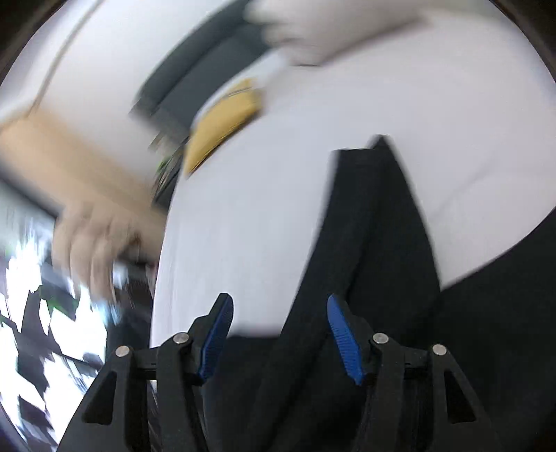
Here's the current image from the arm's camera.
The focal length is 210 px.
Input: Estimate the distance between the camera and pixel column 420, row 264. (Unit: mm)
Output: 175 millimeters
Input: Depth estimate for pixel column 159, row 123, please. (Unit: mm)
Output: 1440 millimeters
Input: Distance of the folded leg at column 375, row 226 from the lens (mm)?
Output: 216 millimeters
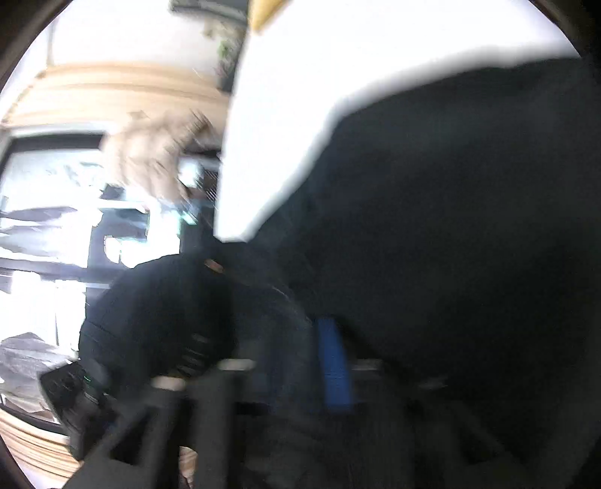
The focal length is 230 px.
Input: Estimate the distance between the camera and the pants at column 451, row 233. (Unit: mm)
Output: 84 millimeters
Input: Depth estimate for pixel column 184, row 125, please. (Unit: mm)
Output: 996 millimeters
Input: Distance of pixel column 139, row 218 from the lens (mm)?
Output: 2067 millimeters
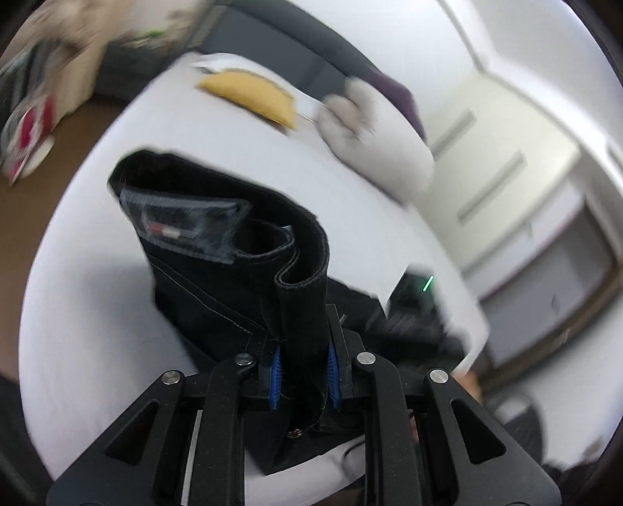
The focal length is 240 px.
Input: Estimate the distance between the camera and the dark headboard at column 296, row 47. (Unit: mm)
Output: 1382 millimeters
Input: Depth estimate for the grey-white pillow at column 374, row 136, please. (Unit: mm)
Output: 1038 millimeters
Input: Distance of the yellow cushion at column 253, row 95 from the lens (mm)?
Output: 848 millimeters
